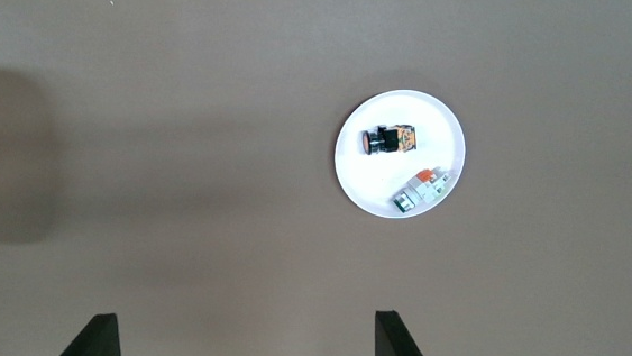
[request] i wonder if the white plate @ [371, 178] is wider than 290 millimetres
True or false?
[reply] False
[request] The white plate @ [371, 178] is how far from the camera? Tell me briefly.
[reply] Depth: 630 millimetres.
